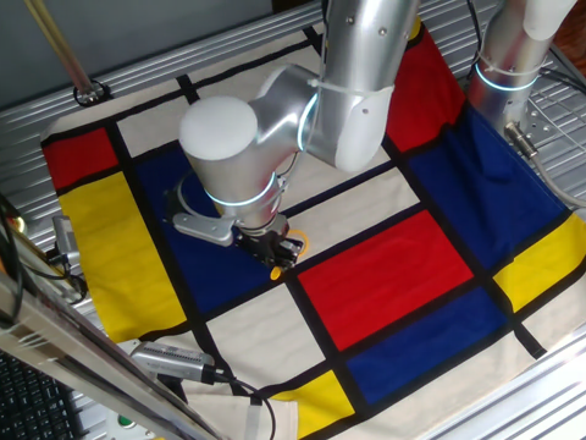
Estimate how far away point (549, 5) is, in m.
0.89
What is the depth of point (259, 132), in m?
0.68
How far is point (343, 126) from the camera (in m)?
0.69
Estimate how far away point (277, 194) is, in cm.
82.4
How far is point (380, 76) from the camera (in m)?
0.67
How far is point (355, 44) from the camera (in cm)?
64.9
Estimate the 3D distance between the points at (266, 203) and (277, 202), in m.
0.04
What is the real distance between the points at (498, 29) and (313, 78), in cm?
42.4
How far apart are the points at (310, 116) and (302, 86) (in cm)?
4.4
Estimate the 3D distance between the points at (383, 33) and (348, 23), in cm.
4.2
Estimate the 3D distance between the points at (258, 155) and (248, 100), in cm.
7.3
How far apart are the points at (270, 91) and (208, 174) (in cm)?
13.0
